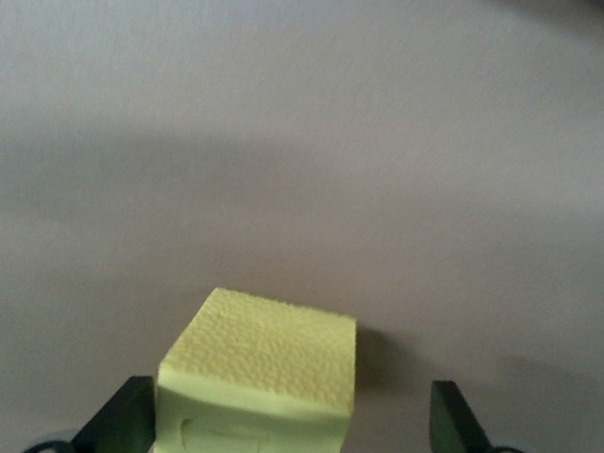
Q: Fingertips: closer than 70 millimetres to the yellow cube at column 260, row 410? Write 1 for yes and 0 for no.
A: 1
